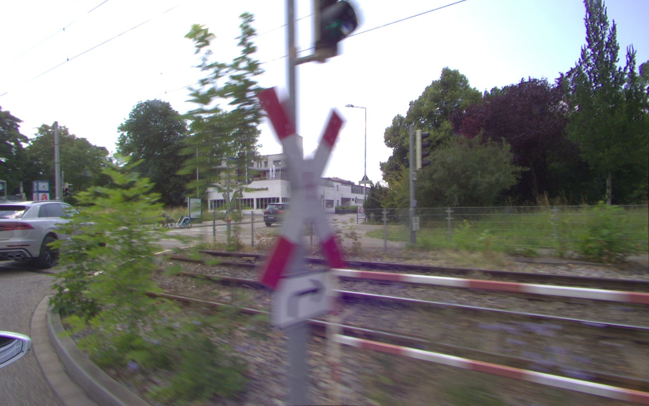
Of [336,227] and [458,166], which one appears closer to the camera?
[336,227]

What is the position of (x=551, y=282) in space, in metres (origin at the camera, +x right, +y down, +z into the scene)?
(4.47, 1.38, 6.55)

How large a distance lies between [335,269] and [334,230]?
6348 millimetres

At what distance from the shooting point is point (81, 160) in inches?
2361

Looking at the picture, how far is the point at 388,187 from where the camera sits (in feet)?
77.5

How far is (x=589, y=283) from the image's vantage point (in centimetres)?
626

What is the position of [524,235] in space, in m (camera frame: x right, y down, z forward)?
(7.15, 0.90, 11.88)

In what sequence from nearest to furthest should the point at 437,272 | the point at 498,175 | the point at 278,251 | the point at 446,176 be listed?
the point at 437,272 → the point at 278,251 → the point at 498,175 → the point at 446,176

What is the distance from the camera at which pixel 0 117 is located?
5568 centimetres

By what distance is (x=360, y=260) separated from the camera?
9353 millimetres

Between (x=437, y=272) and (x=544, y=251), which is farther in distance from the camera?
(x=544, y=251)

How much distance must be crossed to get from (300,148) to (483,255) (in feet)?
25.4

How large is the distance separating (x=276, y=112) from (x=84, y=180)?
237 ft

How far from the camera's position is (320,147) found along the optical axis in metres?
2.23

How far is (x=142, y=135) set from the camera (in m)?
50.6

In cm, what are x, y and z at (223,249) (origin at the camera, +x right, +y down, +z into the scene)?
(-372, 140, 1215)

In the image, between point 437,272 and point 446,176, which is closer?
point 437,272

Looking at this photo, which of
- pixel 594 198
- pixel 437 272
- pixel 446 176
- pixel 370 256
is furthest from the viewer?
pixel 594 198

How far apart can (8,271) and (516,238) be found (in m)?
14.8

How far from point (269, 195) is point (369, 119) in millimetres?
45300

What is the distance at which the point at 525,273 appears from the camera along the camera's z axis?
24.7ft

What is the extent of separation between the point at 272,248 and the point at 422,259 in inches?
203

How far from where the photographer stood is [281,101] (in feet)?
6.54
